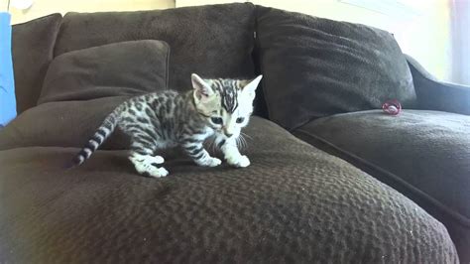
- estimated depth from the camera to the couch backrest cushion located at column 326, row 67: 2.55 meters
